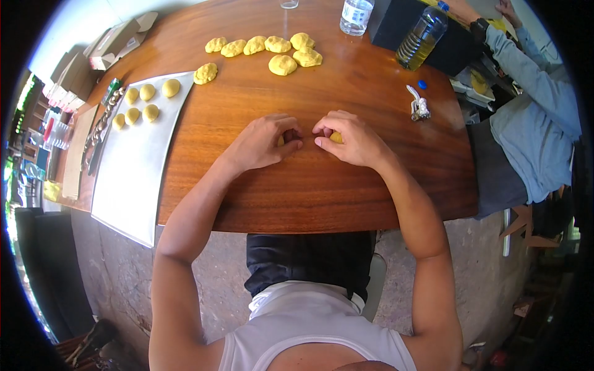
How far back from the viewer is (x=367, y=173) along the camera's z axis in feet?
1.173

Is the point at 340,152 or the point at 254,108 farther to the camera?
the point at 254,108

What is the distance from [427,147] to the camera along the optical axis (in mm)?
364

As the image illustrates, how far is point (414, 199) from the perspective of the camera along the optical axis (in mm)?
286

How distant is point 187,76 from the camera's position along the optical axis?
38.3cm

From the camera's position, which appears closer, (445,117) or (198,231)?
(198,231)

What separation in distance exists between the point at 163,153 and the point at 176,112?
103 millimetres

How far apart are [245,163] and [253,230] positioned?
0.126m

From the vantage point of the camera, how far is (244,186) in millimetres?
350

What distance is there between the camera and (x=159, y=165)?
1.117ft

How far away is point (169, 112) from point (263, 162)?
294 millimetres

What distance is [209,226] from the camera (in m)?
0.306

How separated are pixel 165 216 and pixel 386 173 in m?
0.439

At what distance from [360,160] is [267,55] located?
1.150 ft

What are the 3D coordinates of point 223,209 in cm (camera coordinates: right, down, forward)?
(-13.9, 4.9, 34.0)

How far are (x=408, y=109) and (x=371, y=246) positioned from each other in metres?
0.416

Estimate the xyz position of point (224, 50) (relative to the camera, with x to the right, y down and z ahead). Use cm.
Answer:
(-19.0, -35.5, 38.6)

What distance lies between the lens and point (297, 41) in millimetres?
377

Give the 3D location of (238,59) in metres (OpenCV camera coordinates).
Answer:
(-0.148, -0.319, 0.392)

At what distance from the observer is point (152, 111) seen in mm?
342

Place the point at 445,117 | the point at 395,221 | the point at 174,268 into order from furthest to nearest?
the point at 445,117 > the point at 395,221 > the point at 174,268

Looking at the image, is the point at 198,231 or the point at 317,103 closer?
the point at 198,231

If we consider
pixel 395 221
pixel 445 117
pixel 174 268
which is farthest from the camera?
pixel 445 117
